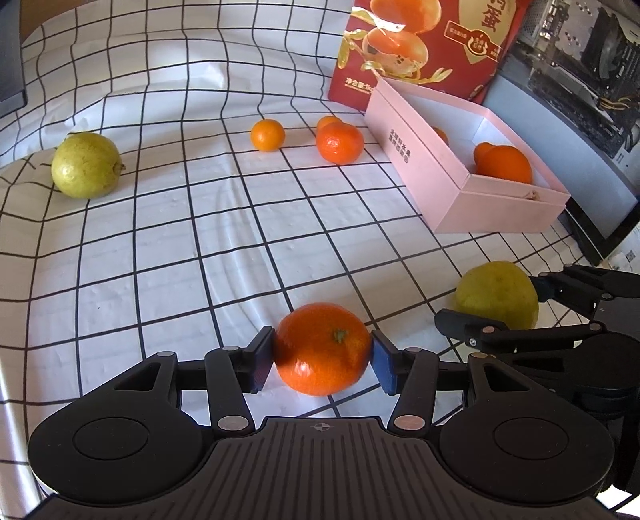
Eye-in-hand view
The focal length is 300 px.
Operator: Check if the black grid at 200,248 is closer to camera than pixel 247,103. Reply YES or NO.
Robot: YES.
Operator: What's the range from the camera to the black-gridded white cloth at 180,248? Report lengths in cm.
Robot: 19.3 cm.
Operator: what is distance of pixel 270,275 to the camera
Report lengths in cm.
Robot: 19.5 cm.
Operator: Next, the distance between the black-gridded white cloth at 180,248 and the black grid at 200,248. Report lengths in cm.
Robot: 1.5 cm.
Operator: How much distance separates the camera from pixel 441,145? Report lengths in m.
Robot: 0.225 m.
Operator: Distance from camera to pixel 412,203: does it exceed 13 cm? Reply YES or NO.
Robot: YES.
